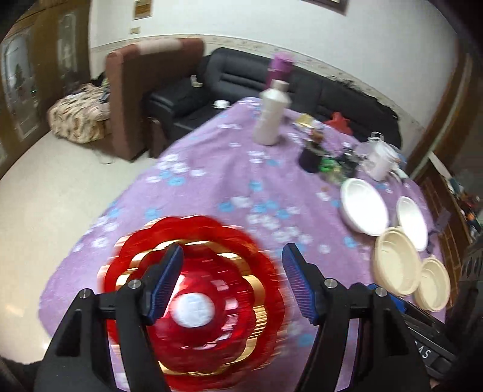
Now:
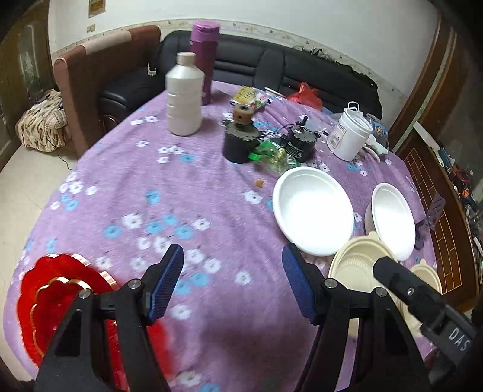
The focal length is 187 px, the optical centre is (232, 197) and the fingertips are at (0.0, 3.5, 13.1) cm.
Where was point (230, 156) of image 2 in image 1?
[305, 166]
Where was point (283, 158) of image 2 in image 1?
[340, 172]
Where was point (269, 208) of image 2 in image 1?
[334, 205]
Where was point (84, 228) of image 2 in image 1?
[196, 202]
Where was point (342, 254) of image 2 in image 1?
[383, 237]
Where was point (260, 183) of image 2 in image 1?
[326, 188]
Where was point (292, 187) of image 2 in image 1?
[350, 191]
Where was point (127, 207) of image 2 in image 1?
[235, 190]
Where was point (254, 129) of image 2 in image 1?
[322, 149]
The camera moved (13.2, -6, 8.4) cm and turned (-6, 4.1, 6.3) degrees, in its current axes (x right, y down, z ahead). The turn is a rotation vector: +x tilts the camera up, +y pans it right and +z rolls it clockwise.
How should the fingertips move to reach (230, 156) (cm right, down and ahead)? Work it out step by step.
Match in image 1: (305, 166)
Lens distortion: too large to triangulate
Depth ≈ 32.3 cm
Right of the camera = (x - centre x) · depth / focal length = (230 - 232) · 32.3 / 187 = -0.3 cm
Down from the camera = (y - centre y) · depth / focal length = (156 - 197) · 32.3 / 187 = -7.1 cm
Offset = (right, down, depth) - fingertips = (-0.3, -7.1, 32.3) - (0.0, 3.5, 13.1) = (-0.3, -10.6, 19.2) cm
Between the fingers? no
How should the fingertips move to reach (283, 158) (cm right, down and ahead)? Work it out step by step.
Match in image 1: (340, 172)
Lens distortion: too large to triangulate
Depth ≈ 33.1 cm
Right of the camera ≈ 9.4 cm
Down from the camera ≈ -7.3 cm
Offset = (right, down, depth) - fingertips = (9.4, -7.3, 33.1) - (0.0, 3.5, 13.1) = (9.4, -10.8, 20.0) cm
Between the fingers? no
